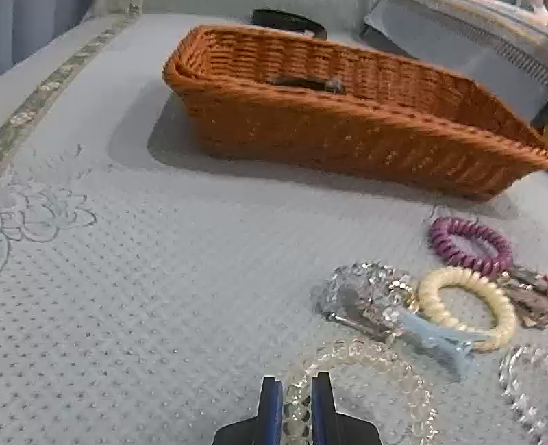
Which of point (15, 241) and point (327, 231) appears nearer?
point (15, 241)

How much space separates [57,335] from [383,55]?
1.250 ft

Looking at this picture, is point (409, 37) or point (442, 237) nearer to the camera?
point (442, 237)

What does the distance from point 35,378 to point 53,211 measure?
0.11 m

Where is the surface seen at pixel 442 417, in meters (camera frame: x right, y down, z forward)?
(0.069, 0.078, 0.149)

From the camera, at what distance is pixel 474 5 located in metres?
0.74

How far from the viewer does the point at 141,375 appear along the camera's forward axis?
0.477 ft

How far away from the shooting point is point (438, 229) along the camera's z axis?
24.8 cm

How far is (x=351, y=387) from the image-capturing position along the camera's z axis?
6.17 inches

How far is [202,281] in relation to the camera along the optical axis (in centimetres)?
19.1

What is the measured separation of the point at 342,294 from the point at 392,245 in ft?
0.21

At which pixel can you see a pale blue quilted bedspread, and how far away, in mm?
(79, 298), 170 mm

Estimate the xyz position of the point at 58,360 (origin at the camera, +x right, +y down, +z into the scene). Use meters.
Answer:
(-0.085, 0.051, 0.143)

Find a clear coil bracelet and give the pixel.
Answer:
(383, 380)

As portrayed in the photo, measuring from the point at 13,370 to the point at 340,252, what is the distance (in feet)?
0.56

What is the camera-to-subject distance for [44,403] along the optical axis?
127mm

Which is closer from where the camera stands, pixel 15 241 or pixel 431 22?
pixel 15 241

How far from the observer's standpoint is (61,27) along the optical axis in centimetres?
86.3

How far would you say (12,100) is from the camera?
36.3cm
